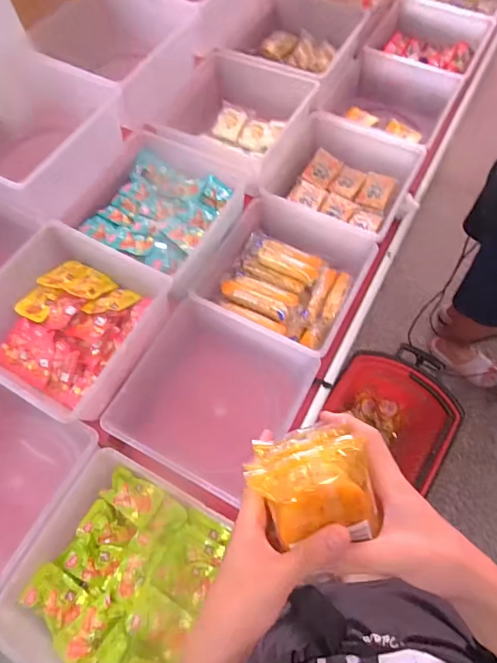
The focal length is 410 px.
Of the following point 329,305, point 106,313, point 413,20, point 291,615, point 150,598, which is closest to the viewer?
point 291,615

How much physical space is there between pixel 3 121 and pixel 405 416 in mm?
1361

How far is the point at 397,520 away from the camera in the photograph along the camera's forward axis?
1.066 ft

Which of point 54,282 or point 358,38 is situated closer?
point 54,282

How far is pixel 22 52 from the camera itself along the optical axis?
859mm

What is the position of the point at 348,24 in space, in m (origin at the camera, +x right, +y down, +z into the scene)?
(0.258, -0.793, 1.064)

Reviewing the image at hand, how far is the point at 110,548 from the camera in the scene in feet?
2.265

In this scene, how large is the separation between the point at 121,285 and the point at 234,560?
0.637 m

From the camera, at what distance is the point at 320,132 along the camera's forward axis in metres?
1.046

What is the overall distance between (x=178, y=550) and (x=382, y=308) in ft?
4.418

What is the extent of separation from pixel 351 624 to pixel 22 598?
50.6 centimetres

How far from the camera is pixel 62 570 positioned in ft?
2.195

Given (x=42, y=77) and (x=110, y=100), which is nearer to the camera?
(x=110, y=100)

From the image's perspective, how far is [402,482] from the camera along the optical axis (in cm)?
33.5

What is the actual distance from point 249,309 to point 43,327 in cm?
40.0

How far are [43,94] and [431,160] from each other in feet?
3.167

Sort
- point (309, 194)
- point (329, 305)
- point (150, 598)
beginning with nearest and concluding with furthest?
point (150, 598)
point (329, 305)
point (309, 194)

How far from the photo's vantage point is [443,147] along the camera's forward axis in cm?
112.3

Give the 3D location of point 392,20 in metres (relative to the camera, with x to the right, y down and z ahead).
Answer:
(0.429, -0.926, 1.229)

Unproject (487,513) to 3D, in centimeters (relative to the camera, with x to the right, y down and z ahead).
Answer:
(84.3, 64.0, 145.2)

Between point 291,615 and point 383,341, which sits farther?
point 383,341

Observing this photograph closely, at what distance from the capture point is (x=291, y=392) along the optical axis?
84.6 centimetres

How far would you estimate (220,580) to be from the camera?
318 millimetres
